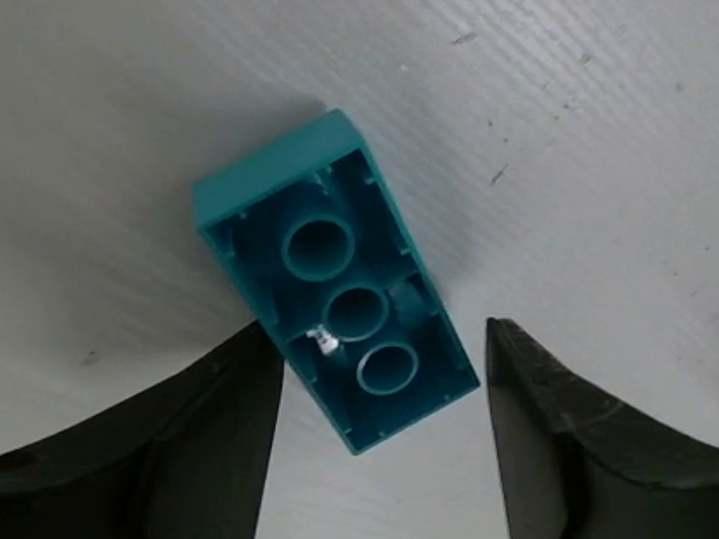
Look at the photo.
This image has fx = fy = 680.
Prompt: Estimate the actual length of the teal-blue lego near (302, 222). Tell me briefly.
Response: About 6.6 centimetres, I think.

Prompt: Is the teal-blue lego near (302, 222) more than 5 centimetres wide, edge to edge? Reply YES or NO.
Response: NO

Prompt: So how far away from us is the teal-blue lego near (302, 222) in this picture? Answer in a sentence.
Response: Its depth is about 11.7 centimetres.

